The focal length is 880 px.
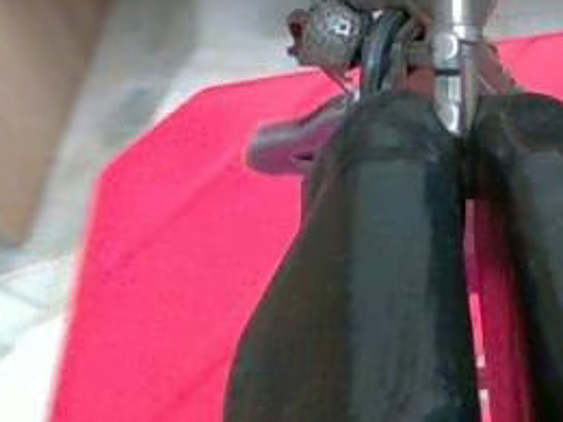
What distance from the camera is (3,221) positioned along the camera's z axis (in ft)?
2.865

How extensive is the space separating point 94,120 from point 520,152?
943 millimetres

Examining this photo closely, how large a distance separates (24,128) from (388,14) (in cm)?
82.2

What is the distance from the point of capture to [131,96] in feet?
3.259

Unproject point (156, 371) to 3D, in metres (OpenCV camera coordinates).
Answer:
(-0.033, 0.043, 0.255)

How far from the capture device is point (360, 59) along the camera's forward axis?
5.21 inches

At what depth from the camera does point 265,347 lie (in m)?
0.066

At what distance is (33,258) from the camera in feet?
2.922

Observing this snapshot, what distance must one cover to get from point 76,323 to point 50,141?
2.310ft

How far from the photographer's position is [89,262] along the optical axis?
285 millimetres

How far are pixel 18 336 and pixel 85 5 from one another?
393 mm

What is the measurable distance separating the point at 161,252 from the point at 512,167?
21.5cm

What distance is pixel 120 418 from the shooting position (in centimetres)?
24.9

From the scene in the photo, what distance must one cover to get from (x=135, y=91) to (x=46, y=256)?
213mm

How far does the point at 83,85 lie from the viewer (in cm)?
101.9

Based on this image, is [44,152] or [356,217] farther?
[44,152]

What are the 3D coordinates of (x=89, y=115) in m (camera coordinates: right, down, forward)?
(-0.203, -0.105, 0.990)

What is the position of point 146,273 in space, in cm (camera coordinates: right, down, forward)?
(-3.9, 1.8, 27.6)

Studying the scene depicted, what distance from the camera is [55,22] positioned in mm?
962
